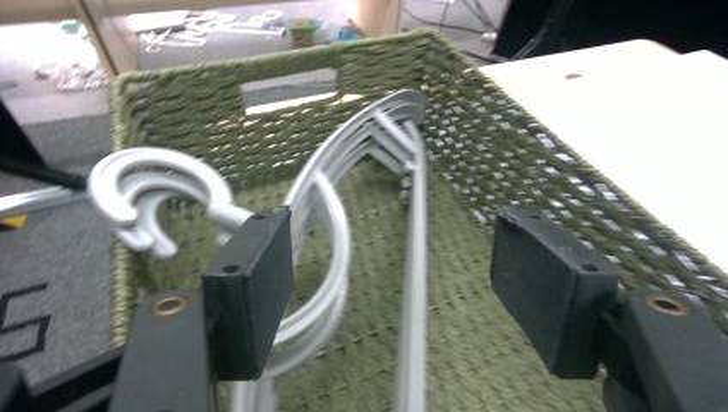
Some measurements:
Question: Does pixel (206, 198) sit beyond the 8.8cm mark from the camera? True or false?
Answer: true

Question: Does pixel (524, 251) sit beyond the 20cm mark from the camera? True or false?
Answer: false

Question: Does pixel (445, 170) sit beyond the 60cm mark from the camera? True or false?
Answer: false

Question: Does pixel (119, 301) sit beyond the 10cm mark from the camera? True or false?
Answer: true

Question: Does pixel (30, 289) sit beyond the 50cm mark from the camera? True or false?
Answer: true

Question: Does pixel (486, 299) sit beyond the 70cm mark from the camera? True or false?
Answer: false

